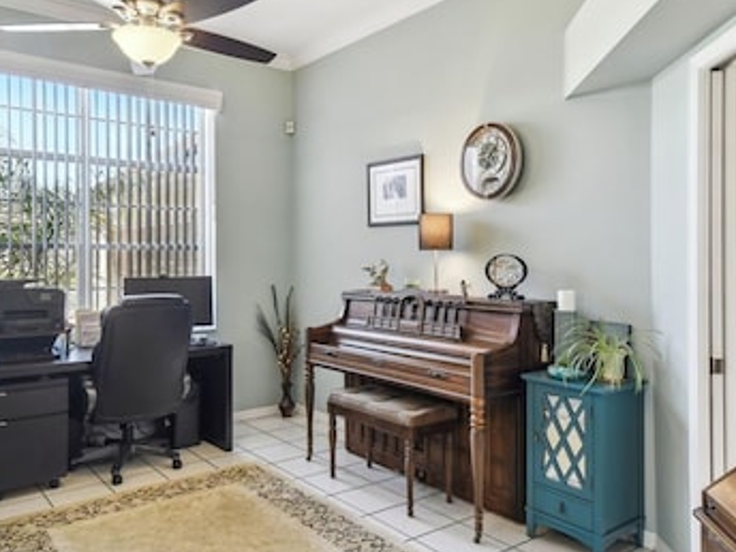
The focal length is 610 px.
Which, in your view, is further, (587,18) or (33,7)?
(33,7)

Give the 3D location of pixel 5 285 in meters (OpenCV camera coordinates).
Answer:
(-2.19, 0.06, 3.51)

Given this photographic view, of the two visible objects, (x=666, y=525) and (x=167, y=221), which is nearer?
(x=666, y=525)

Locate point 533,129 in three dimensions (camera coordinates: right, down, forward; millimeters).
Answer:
(915, -821, 3470)

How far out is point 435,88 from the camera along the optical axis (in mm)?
4065

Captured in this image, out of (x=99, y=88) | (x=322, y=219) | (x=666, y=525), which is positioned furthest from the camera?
(x=322, y=219)

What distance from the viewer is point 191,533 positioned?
2961mm

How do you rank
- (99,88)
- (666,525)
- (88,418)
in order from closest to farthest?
(666,525)
(88,418)
(99,88)

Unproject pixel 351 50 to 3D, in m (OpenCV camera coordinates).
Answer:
(-0.14, -1.77, 4.75)

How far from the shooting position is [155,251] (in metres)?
4.68

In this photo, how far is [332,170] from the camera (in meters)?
4.97

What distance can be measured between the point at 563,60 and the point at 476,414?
190 cm

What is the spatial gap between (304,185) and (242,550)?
3228mm

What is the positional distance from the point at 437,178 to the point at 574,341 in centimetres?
149

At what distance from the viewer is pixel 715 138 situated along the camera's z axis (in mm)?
2573

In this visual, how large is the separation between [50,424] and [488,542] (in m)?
2.50

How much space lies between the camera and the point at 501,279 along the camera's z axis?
11.7ft

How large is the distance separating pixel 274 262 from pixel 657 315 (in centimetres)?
324

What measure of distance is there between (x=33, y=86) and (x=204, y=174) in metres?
1.40

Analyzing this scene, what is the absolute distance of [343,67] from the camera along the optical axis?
4.85 meters

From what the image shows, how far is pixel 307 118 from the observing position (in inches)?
207

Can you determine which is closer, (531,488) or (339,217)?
(531,488)

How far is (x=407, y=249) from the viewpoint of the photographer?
4.28m
